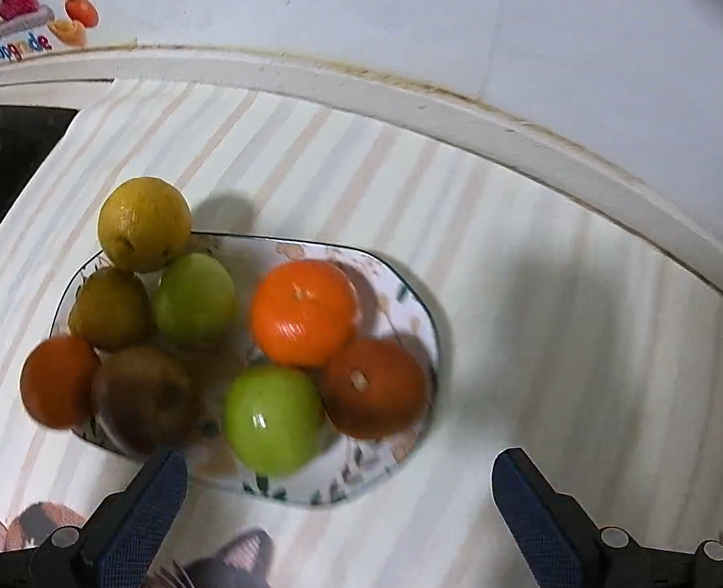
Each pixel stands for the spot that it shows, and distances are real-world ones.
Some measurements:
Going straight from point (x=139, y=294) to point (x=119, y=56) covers 14 in.
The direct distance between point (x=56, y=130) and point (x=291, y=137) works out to 13 in.
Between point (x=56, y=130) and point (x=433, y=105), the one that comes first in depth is point (x=433, y=105).
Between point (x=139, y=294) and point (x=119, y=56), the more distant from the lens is point (x=119, y=56).
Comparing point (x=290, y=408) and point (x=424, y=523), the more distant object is point (x=424, y=523).
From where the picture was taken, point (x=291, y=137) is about 13 in away.
